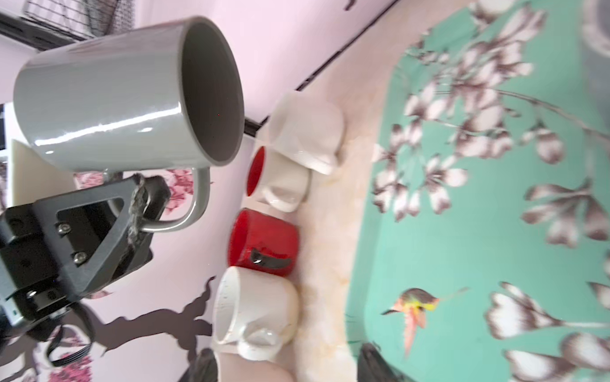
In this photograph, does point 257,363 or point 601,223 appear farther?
point 257,363

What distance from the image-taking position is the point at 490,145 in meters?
0.239

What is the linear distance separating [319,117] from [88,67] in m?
0.289

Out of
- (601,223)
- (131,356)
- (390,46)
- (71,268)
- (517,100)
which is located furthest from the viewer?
(131,356)

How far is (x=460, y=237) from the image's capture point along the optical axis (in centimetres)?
23.7

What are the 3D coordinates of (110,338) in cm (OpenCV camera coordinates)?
(-44.1, 31.1, 64.5)

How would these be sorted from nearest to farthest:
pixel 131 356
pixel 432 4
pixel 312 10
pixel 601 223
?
pixel 601 223 → pixel 432 4 → pixel 312 10 → pixel 131 356

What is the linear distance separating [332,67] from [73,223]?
450 millimetres

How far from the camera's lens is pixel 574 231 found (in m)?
0.181

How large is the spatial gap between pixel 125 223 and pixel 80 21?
22.91 inches

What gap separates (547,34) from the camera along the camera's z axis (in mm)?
226

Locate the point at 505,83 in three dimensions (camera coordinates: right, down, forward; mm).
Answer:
(154, -78, 243)

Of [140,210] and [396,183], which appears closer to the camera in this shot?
[140,210]

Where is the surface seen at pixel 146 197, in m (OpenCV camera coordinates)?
(-0.109, 0.004, 0.197)

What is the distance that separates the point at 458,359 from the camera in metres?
0.213

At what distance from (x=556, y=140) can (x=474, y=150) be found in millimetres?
53

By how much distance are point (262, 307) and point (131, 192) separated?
9.04 inches

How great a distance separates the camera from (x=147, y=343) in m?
0.680

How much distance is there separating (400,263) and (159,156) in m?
0.221

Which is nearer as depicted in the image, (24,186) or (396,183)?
(24,186)

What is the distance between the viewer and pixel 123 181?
0.615 feet

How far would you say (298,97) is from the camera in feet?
1.321

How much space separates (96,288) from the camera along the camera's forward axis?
0.653ft
